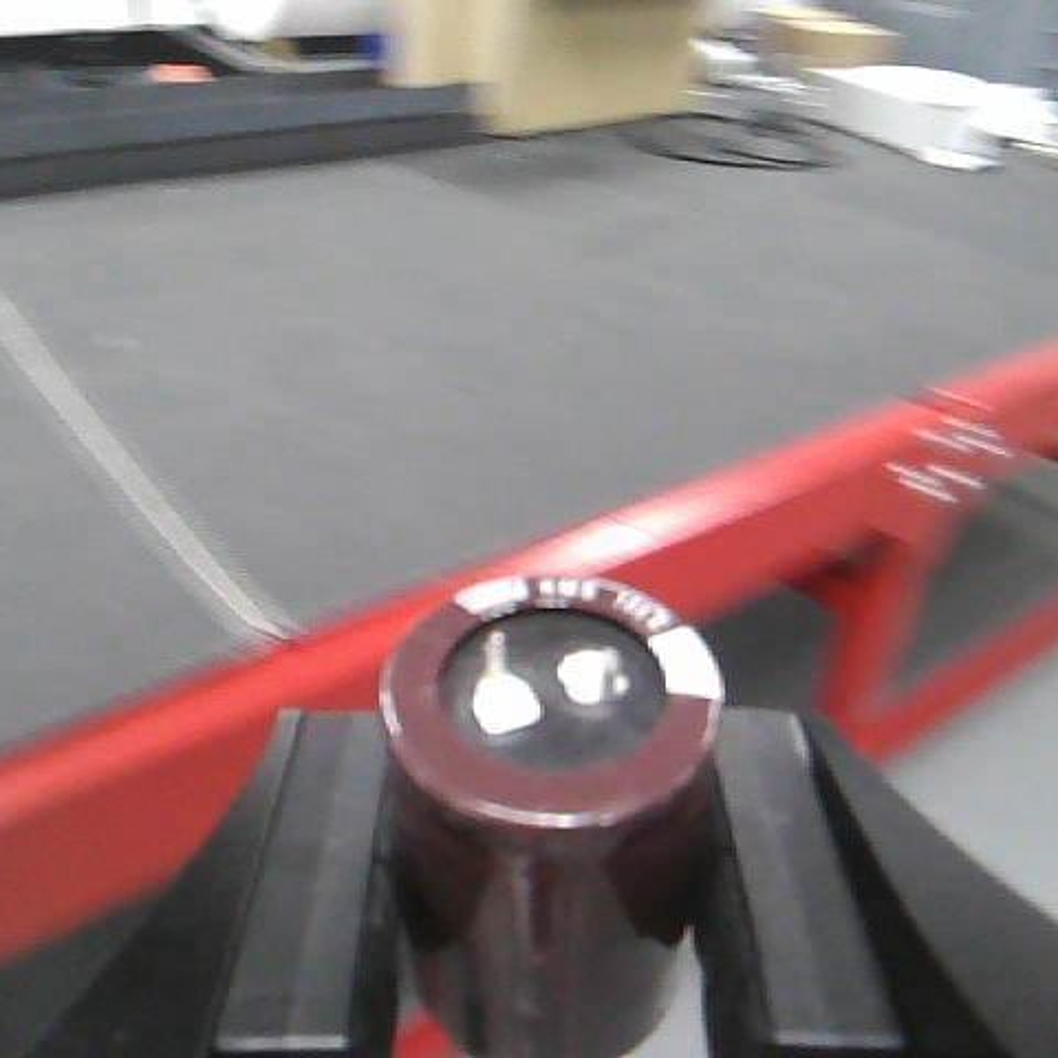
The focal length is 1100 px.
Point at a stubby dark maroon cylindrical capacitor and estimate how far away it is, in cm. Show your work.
Location: (549, 704)
Endpoints: (393, 817), (708, 817)
Size in pixels = 708 - 393 = 315 px
Actual size ≈ 2.7 cm
Depth = focal length · actual size / size in pixels = 1100 · 2.7 / 315 = 9.4 cm
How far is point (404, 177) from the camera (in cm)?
135.1
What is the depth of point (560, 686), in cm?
10.0
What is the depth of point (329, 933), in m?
0.08
